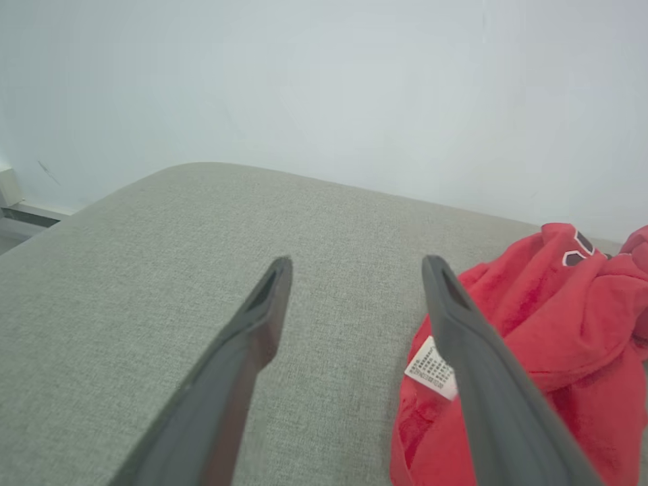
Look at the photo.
Question: How far back from the lens is the white care label at pixel (431, 367) (millimeters)?
Answer: ~181 mm

Question: How far back from the lens is the spot at (387, 99) (millimeters)?
Answer: ~568 mm

Question: How far back from the lens is the spot at (28, 91) (millimeters)?
Answer: ~698 mm

Question: How far back from the lens is the spot at (20, 136) (millimeters)?
Answer: ~751 mm

Question: How far back from the lens is the spot at (227, 416) (millimeters)?
Answer: ~66 mm

Question: How far back from the lens is the spot at (370, 19) (millimeters)?
Answer: ~522 mm

Question: What's the depth of the spot at (520, 166) in this frame (millimeters)?
Answer: ~568 mm

Question: How far away does the spot at (571, 50) sit from the point where this was shot (millimeters)?
Answer: ~477 mm

